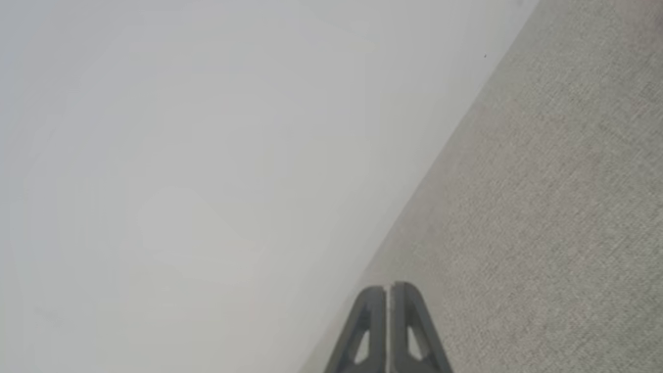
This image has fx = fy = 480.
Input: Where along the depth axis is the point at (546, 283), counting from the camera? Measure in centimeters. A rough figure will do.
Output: 21 centimeters.
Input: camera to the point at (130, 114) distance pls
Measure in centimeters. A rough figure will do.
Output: 52 centimeters.
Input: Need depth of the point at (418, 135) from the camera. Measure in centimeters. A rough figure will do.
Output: 54 centimeters.
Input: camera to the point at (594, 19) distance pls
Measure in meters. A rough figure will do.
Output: 0.28 meters.
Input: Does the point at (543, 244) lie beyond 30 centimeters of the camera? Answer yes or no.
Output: No.
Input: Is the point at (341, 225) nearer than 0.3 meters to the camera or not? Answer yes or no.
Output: No.
